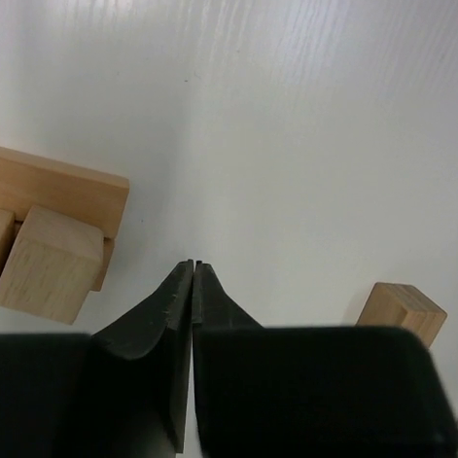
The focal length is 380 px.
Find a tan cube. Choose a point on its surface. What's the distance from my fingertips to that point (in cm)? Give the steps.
Where the fingertips would meet: at (193, 272), depth: about 14.9 cm
Tan cube: at (54, 263), depth: about 13.0 cm
Ahead = object depth - fingertip depth = 13.0 - 14.9 = -1.9 cm
Right of the fingertips: about -4.6 cm
Down from the fingertips: about -0.6 cm
Straight-line distance = sqrt(ahead^2 + right^2 + down^2) = sqrt((-1.9)^2 + (-4.6)^2 + (-0.6)^2) = 5.0 cm
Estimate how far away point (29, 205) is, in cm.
15.0
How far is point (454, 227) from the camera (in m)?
0.225
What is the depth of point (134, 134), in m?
0.161
